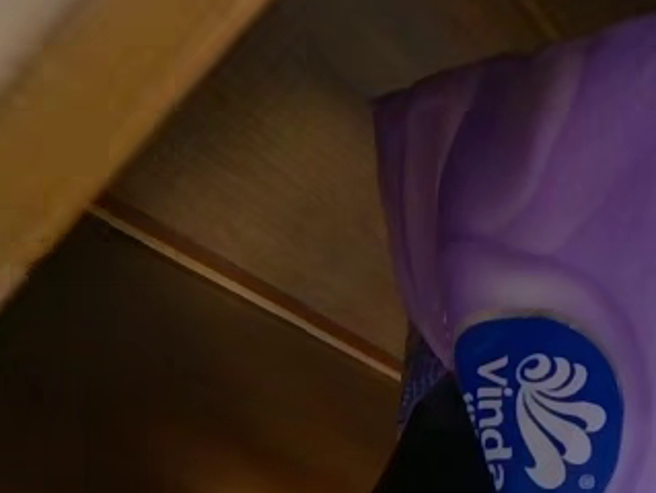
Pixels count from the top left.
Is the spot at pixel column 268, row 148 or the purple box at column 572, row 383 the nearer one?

The purple box at column 572, row 383, it seems.

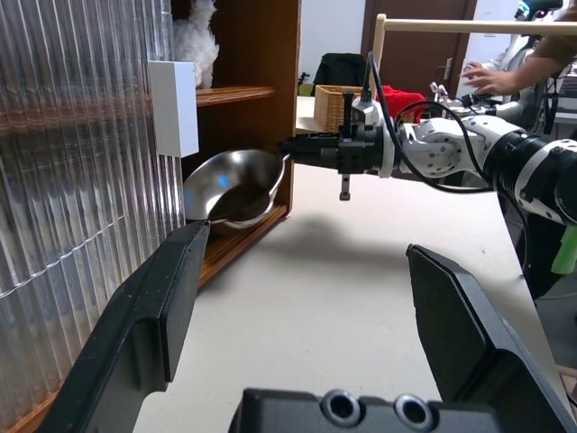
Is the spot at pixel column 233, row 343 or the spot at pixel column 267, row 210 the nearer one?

The spot at pixel column 233, row 343, it seems.

